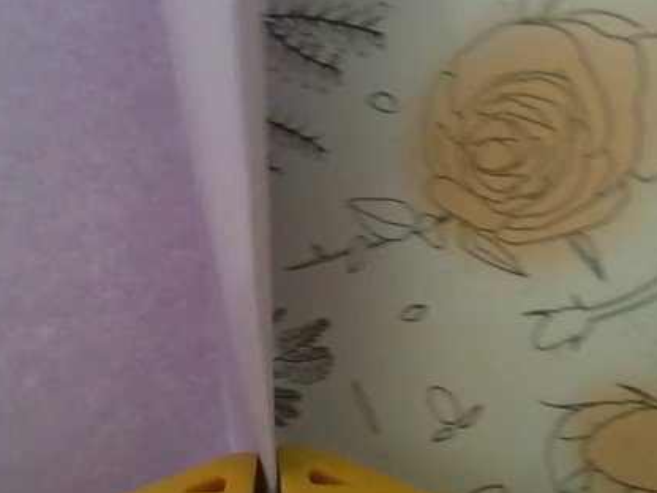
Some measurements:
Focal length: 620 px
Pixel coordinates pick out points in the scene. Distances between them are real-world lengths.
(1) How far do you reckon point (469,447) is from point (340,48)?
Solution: 60 millimeters
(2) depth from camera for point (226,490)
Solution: 76 millimeters
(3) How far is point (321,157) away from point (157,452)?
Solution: 64 millimeters
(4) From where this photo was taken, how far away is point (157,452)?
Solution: 115 millimeters
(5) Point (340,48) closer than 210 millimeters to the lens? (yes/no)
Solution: Yes
